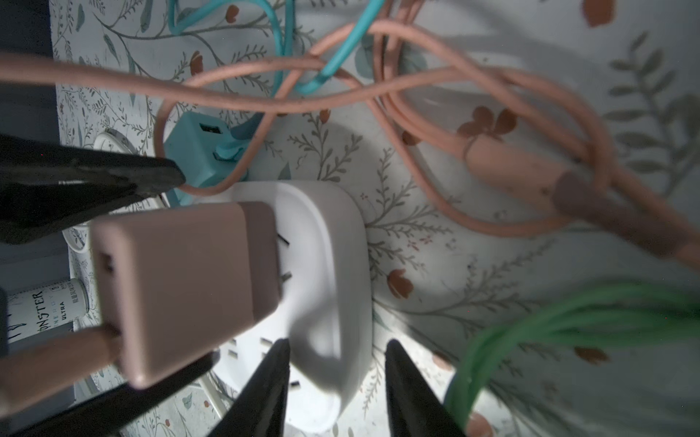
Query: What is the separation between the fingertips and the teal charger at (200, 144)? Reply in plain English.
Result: The fingertips are 11.3 cm from the teal charger at (200, 144).
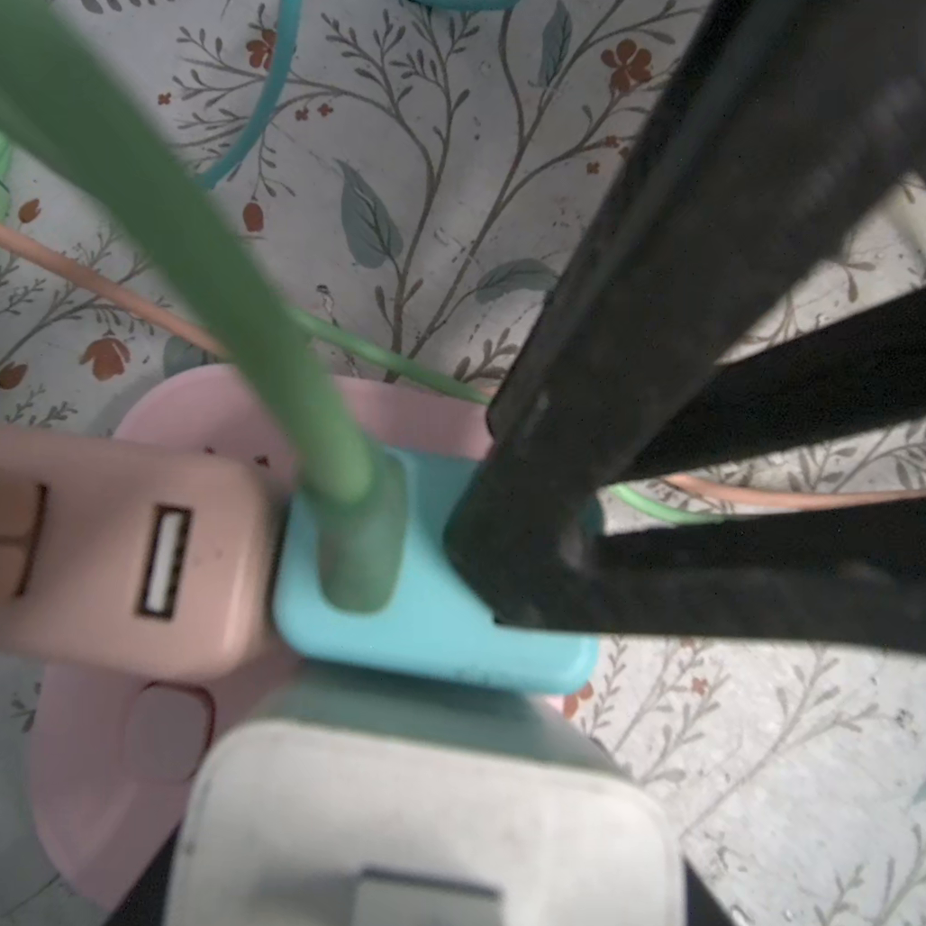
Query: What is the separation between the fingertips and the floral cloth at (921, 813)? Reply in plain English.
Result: The fingertips are 12.9 cm from the floral cloth at (921, 813).
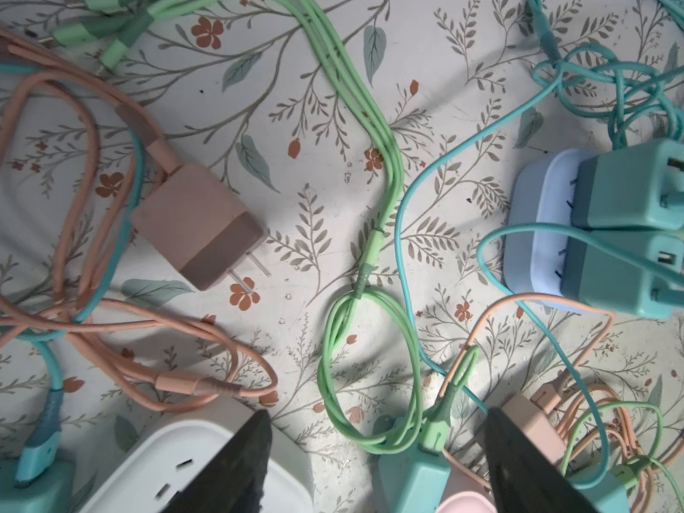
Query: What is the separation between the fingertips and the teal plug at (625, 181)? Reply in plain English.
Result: The fingertips are 17.0 cm from the teal plug at (625, 181).
